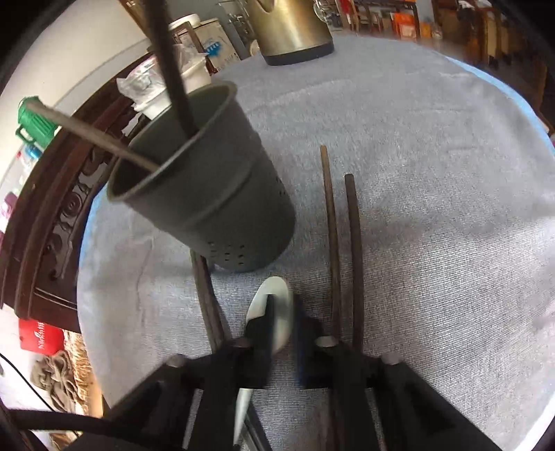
Relative to the camera, point column 106, row 220 sits at a depth of 10.9 in.
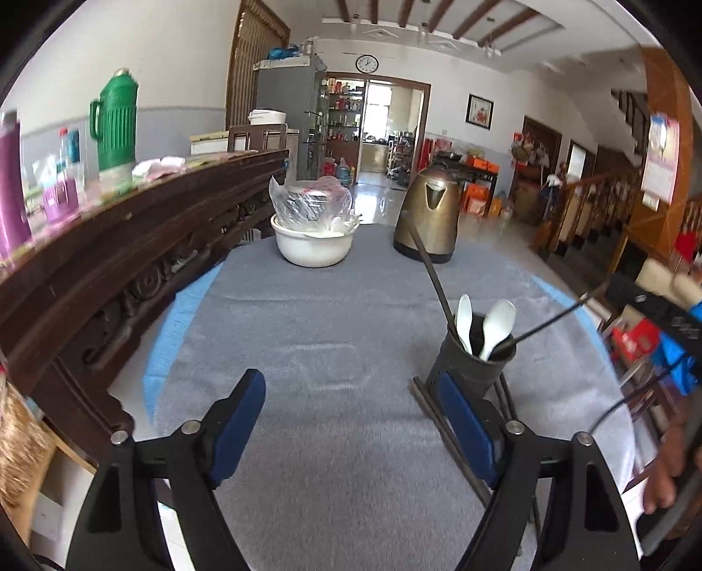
Relative to the camera, point column 258, row 505 sits at a depth of 7.1 in.
